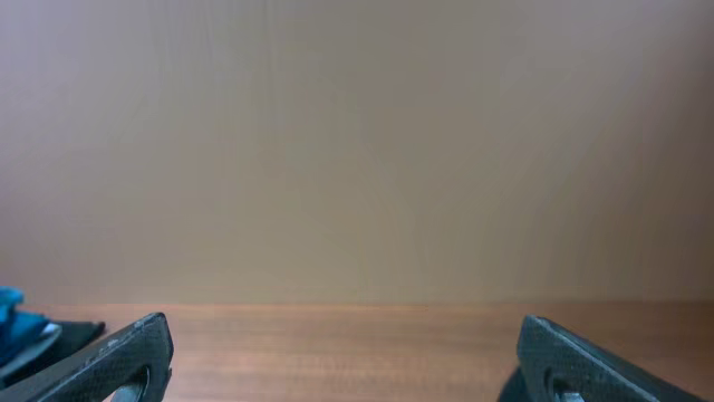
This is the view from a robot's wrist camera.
Which one is deeper in the image, pixel <231, 283> or pixel <326, 169>?
Pixel <231, 283> is further.
What's the distance from my viewpoint to pixel <209, 141>?
23.6 in from the camera.
In this image, which is closer: pixel <479, 258> or pixel <369, 375>?
The nearer one is pixel <369, 375>.
Tell me: pixel <653, 69> or pixel <399, 306>, which is nearer the camera?
It looks like pixel <653, 69> is nearer.
How far do you reckon pixel <399, 306> is from pixel <231, 283>?
I get 12.6 in.
Estimate the true distance between pixel <653, 69> and pixel <479, 258>.
Somewhere around 14.0 in.
